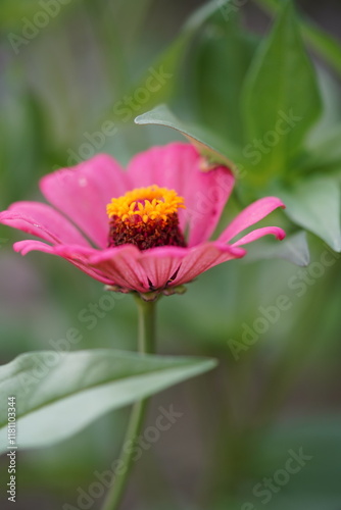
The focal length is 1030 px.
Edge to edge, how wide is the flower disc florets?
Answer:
17 millimetres.
